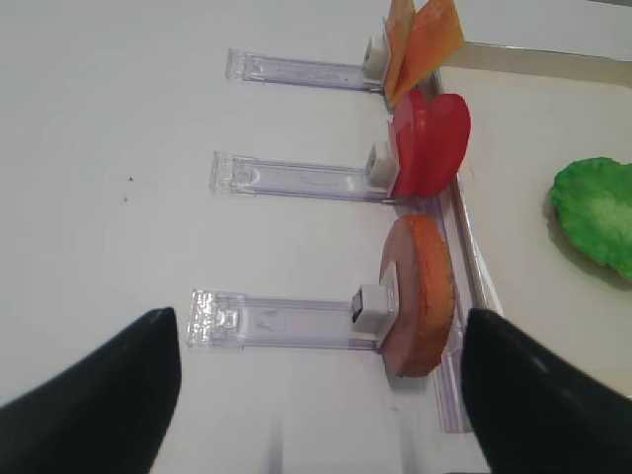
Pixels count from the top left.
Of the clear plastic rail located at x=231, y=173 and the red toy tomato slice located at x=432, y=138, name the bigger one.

clear plastic rail

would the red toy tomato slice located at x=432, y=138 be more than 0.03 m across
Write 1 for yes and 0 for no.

1

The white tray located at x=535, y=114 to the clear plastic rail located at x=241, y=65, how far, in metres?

0.292

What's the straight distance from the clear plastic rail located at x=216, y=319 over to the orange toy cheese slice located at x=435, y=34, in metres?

0.295

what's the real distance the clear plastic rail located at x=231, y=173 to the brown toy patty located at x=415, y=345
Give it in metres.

0.211

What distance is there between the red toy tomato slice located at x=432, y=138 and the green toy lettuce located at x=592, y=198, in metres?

0.154

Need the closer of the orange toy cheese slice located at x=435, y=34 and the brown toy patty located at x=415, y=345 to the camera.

brown toy patty

